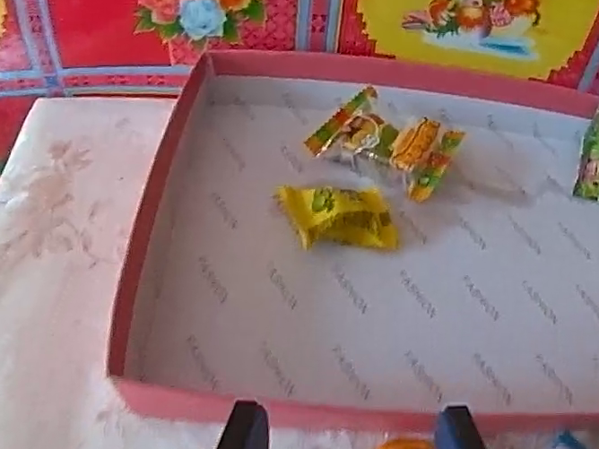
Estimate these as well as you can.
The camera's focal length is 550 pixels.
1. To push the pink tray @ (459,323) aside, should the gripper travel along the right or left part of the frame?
right
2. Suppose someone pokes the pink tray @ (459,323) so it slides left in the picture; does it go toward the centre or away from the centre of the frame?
toward the centre
